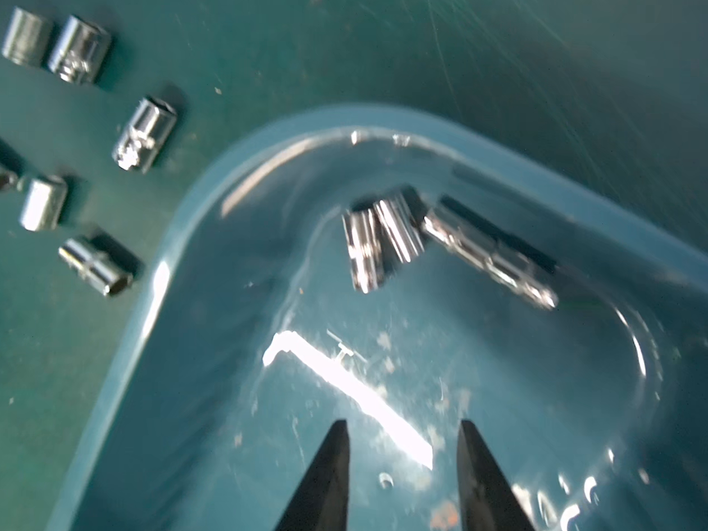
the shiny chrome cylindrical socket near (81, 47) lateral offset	4.7 inches left
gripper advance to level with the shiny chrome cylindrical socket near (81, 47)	3.7 inches
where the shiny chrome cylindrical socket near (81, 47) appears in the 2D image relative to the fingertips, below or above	above
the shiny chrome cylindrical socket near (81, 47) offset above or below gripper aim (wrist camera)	3.4 inches up
